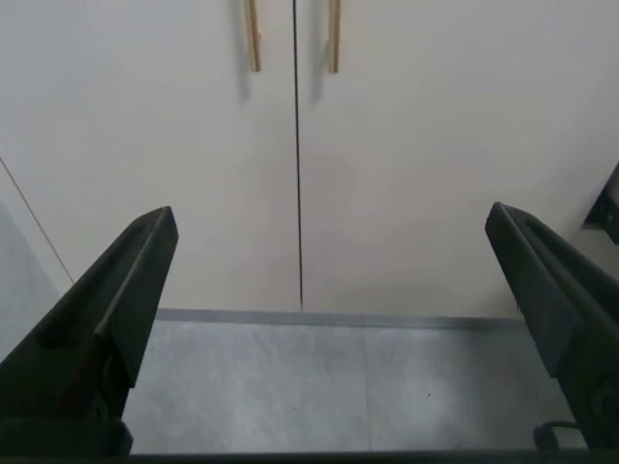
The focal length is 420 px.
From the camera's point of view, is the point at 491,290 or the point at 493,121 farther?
the point at 491,290

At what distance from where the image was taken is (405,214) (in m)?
0.59

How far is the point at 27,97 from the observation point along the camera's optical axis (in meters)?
0.49

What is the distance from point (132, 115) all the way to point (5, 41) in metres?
0.14

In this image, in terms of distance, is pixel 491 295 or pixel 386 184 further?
pixel 491 295

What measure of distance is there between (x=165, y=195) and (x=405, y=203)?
331 millimetres

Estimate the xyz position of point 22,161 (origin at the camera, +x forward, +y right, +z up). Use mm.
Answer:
(551, -386, 95)

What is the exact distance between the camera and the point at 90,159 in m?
0.54

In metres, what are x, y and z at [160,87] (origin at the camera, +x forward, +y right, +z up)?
(0.473, -0.170, 0.165)

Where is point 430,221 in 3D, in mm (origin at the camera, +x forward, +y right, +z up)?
(597, 170, 15)

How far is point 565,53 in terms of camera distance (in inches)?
17.22

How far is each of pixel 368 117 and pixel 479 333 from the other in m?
0.55

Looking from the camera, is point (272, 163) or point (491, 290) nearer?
point (272, 163)

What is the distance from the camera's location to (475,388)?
752 mm

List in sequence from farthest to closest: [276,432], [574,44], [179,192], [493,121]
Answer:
[276,432] > [179,192] > [493,121] > [574,44]

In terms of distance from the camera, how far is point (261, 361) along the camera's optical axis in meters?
0.79

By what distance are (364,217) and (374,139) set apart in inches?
4.90

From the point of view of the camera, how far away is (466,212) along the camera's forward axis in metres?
0.58

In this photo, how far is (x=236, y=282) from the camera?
700mm

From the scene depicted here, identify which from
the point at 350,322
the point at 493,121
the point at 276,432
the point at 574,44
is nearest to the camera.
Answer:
the point at 574,44

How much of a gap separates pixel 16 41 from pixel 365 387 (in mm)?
713

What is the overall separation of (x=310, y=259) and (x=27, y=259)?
447mm

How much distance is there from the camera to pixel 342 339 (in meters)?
0.82
